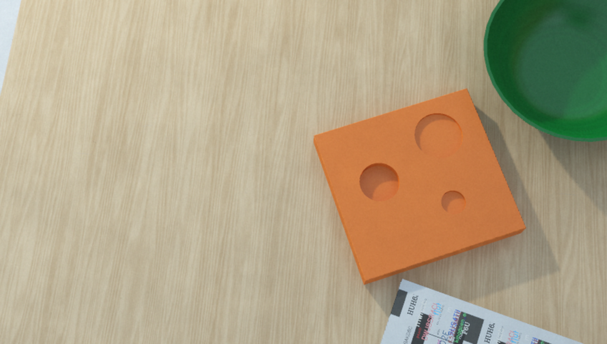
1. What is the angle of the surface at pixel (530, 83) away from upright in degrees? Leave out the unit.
88
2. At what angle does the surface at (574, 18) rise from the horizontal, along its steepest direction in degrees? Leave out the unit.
38
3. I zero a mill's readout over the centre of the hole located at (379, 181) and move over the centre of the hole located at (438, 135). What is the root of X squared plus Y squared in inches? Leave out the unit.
3
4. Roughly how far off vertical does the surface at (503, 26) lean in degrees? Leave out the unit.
37
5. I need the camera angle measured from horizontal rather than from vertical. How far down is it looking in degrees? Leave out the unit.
72
